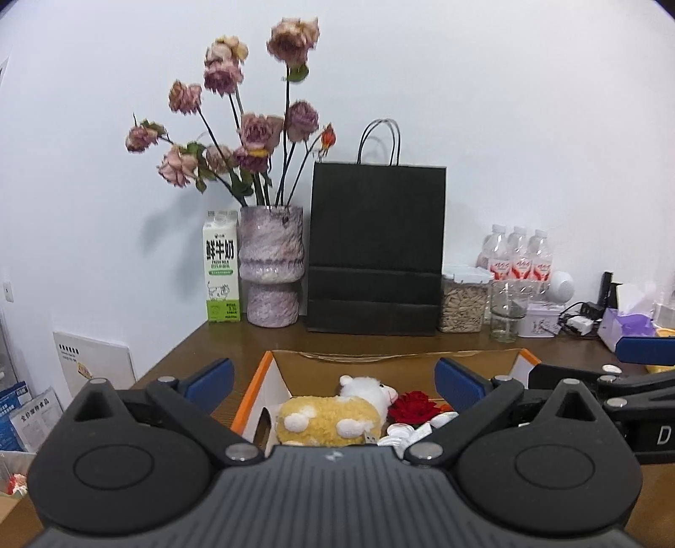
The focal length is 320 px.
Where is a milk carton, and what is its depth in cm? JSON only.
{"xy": [221, 250], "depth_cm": 61.3}
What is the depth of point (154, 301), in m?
0.757
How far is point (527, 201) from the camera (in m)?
0.641
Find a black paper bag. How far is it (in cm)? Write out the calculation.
Pixel: (378, 219)
Opposite edges: (371, 334), (380, 165)
Size in pixels = sqrt((380 - 371)**2 + (334 - 165)**2) = 169 px
Actual size ~ 32.3 cm
Depth = focal length * actual size / size in pixels = 320 * 32.3 / 169 = 61.2 cm
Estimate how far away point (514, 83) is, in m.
0.573
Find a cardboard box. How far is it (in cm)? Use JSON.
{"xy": [284, 373], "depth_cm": 36.7}
